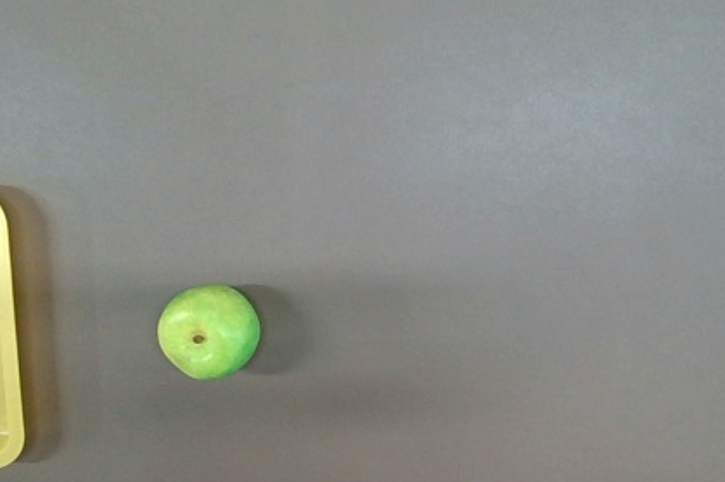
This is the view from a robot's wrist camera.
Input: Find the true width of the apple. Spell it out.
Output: Eight centimetres
